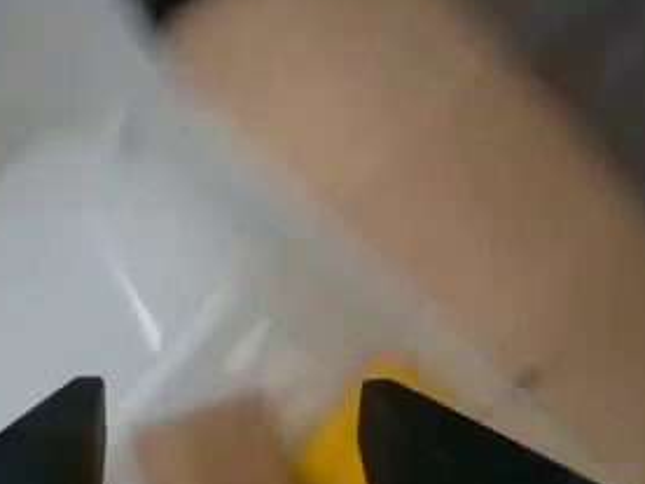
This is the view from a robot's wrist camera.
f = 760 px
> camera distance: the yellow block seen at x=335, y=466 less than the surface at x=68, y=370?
Yes.
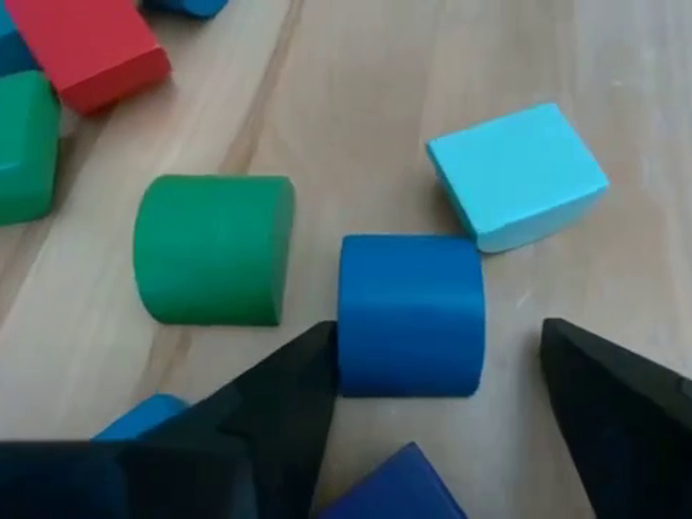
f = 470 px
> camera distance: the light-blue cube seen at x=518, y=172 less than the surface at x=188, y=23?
Yes.
